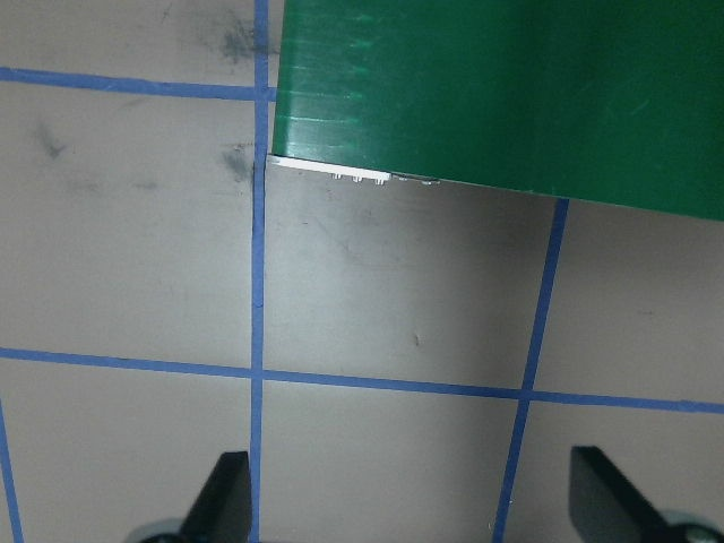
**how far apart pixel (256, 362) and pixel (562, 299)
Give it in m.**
My estimate is 0.263 m.

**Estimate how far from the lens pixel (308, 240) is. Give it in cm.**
I'd say 41.8 cm.

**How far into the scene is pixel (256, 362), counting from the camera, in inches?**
About 17.8 in.

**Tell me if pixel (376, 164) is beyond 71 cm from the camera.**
no

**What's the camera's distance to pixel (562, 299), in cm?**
It's about 42.9 cm away.

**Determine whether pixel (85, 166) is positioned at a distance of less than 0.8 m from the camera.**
yes

